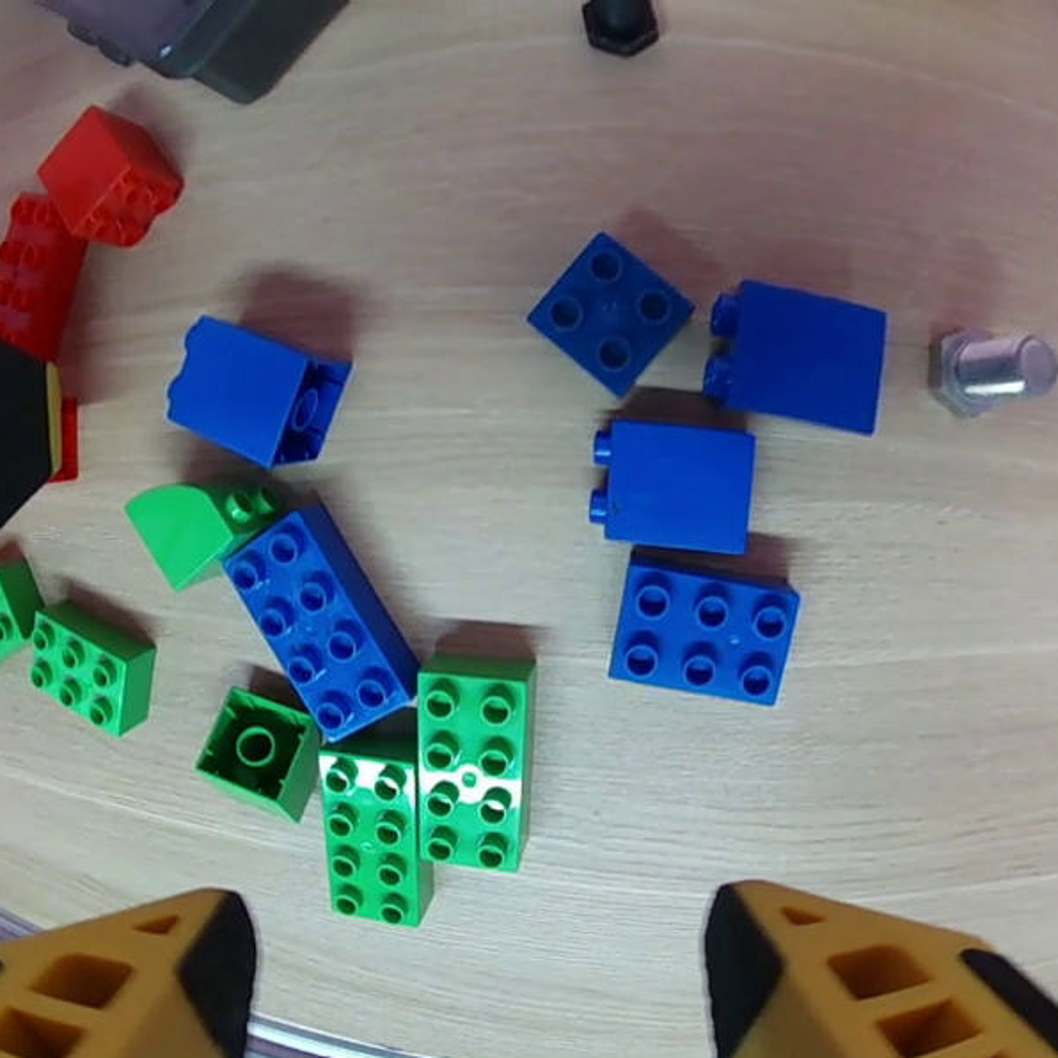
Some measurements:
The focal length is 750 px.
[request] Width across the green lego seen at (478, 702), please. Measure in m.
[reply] It measures about 0.032 m.
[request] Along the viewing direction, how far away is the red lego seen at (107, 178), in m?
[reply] That's 0.193 m.
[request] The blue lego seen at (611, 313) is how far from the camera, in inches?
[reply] Roughly 7.1 in.
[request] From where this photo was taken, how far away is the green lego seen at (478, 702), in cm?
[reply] 20.7 cm, roughly.
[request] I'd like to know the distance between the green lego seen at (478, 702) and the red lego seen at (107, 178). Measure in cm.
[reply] Straight line: 20.0 cm.
